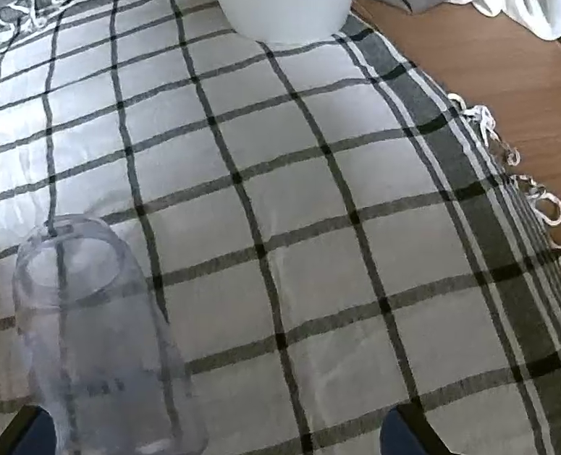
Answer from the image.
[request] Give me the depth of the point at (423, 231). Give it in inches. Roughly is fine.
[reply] 10 in
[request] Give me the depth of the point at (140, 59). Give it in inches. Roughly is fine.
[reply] 13 in
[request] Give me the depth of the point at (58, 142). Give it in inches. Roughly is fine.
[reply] 12 in
